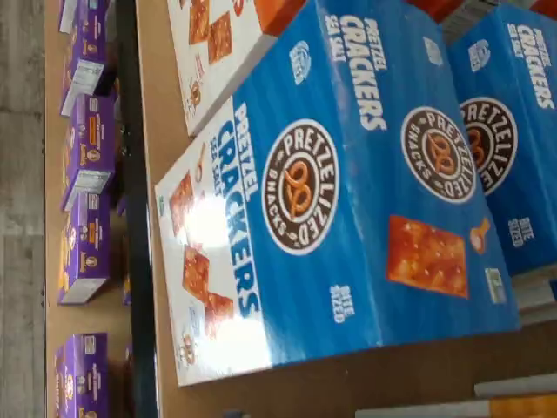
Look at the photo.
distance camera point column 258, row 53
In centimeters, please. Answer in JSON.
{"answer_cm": 32.2}
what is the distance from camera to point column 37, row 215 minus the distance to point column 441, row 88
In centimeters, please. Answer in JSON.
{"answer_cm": 83.4}
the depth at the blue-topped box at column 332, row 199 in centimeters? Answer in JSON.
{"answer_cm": 20.2}
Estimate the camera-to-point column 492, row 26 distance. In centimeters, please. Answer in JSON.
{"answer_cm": 28.5}
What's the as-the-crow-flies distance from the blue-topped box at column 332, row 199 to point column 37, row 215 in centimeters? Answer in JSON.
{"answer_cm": 100.3}
